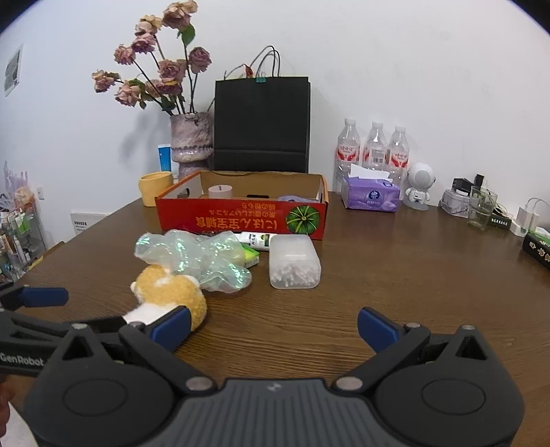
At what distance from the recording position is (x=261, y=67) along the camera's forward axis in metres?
0.622

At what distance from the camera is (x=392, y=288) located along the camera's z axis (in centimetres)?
33.3

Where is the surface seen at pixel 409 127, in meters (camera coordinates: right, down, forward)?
(0.393, -0.355, 0.613)

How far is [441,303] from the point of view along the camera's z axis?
299 millimetres

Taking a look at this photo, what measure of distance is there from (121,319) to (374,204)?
23.05 inches

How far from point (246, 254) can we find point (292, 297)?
3.85 inches

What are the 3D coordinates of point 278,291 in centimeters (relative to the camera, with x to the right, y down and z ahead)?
(0.5, 5.6, 32.9)

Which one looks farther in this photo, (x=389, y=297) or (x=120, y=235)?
(x=120, y=235)

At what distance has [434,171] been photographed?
25.71 inches

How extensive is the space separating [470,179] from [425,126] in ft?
0.766

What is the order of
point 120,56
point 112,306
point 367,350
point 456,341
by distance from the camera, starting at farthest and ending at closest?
point 120,56 → point 112,306 → point 367,350 → point 456,341

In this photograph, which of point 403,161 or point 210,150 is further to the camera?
point 210,150

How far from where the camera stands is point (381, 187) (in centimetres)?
57.1

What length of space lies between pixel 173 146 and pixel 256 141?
0.851ft

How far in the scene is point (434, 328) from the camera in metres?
0.260

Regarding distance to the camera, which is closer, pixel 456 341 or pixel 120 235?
pixel 456 341

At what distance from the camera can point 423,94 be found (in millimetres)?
552

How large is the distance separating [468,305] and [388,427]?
0.366 meters

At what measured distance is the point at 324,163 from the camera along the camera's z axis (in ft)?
2.396

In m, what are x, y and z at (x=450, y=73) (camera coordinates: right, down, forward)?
(0.521, -0.520, 0.490)

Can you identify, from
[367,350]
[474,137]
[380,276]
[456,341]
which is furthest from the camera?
[474,137]

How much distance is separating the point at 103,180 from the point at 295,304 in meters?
1.079

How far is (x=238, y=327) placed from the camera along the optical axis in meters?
0.272
